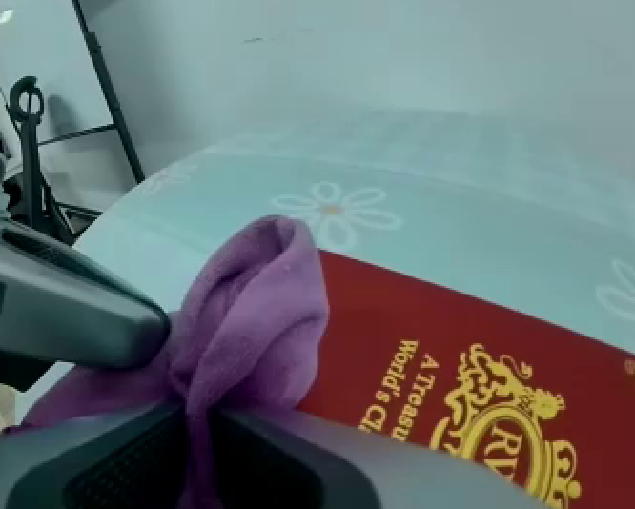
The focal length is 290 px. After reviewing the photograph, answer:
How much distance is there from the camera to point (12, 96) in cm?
51.9

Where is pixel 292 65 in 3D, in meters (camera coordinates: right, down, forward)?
(-0.038, -0.544, 0.764)

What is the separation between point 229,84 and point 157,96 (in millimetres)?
364

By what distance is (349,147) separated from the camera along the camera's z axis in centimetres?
53.0

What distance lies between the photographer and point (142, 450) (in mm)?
60

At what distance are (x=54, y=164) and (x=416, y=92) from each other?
2.286 meters

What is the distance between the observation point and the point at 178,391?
94 mm

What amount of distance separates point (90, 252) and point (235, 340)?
1.084ft

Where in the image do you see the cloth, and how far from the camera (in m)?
(245, 321), 0.104 m

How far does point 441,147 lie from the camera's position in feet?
1.670

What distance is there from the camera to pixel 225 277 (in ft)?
0.358

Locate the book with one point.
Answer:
[492, 405]

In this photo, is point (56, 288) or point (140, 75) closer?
point (56, 288)

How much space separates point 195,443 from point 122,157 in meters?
1.516

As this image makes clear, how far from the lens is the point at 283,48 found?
736mm

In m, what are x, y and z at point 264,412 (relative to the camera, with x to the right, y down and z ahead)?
(-0.015, 0.054, 0.092)

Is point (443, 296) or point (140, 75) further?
point (140, 75)

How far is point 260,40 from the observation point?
735 mm

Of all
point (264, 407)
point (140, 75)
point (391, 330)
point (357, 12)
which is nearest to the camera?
point (264, 407)
